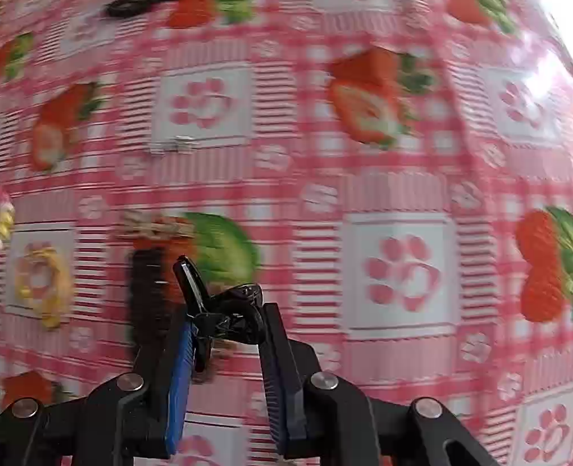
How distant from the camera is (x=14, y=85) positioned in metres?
0.261

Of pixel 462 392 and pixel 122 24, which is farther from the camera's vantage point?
pixel 122 24

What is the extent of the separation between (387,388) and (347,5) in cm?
28.5

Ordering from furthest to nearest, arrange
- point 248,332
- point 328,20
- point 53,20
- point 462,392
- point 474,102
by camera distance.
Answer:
point 53,20 → point 328,20 → point 474,102 → point 462,392 → point 248,332

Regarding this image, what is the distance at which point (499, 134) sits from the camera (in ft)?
0.705

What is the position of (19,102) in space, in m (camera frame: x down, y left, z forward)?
(-0.132, 0.258, 0.253)

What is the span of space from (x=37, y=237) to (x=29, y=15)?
1.061 feet

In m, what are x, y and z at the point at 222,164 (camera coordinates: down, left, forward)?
(-0.044, 0.041, 0.222)

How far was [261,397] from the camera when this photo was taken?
189mm

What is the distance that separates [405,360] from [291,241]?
0.100 metres

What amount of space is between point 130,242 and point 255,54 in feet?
0.544

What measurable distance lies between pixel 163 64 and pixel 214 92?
0.058 metres

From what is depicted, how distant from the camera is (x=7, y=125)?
0.248m

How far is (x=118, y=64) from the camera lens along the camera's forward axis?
250 mm

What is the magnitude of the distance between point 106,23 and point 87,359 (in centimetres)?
30.6

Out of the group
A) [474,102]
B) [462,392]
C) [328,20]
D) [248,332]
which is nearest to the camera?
[248,332]

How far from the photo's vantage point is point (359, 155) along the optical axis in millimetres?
217

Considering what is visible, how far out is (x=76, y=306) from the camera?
0.206 metres

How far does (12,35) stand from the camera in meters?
0.285

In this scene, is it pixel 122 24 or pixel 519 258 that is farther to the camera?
pixel 122 24

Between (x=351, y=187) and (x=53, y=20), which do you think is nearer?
(x=351, y=187)

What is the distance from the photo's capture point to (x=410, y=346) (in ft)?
0.622

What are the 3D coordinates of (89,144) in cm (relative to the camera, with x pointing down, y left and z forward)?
(-6.9, 14.9, 23.3)
